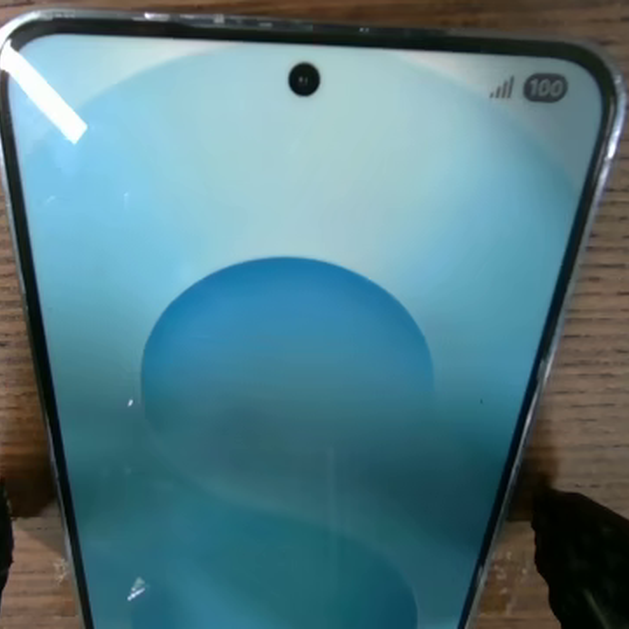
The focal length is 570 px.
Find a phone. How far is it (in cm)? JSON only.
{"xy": [303, 191], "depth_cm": 7.3}
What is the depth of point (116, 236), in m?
0.08
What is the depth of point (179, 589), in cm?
10.3
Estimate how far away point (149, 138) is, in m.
0.07
